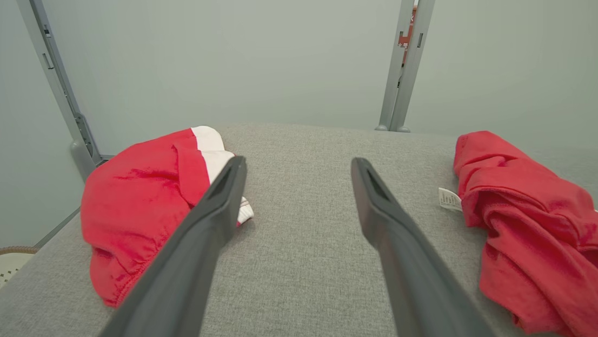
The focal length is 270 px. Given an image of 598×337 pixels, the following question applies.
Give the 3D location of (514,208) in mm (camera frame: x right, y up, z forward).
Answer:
(173, -32, 216)

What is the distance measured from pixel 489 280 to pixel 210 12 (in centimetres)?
75.9

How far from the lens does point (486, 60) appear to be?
2.210 feet

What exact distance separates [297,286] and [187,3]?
2.381ft

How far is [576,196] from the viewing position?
0.208 meters

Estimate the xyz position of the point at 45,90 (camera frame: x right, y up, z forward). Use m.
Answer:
(-0.567, 0.174, 0.543)

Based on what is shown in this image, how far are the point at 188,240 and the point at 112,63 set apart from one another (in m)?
0.905

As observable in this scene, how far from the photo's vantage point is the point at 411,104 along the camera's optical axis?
75.6cm

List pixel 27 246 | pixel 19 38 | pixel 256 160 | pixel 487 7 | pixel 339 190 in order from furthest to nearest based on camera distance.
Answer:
pixel 487 7
pixel 27 246
pixel 19 38
pixel 256 160
pixel 339 190

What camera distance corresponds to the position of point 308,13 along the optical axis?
64.1cm

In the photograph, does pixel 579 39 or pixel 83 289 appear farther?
pixel 579 39

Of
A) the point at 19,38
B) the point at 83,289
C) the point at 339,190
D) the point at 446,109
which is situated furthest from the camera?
the point at 446,109

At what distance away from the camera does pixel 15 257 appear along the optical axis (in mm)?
474

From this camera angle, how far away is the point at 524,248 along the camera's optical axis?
0.202 metres

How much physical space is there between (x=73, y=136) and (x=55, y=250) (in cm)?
53.0

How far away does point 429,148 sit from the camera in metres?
0.410

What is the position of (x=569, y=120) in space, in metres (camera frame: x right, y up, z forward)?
(0.776, 0.138, 0.741)

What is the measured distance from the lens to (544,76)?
682mm

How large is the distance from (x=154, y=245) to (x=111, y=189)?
3.91 inches

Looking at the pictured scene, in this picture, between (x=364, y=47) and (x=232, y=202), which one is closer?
(x=232, y=202)

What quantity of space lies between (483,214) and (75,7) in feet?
3.272

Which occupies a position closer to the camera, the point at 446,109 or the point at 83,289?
the point at 83,289

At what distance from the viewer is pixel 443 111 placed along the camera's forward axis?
75.9cm
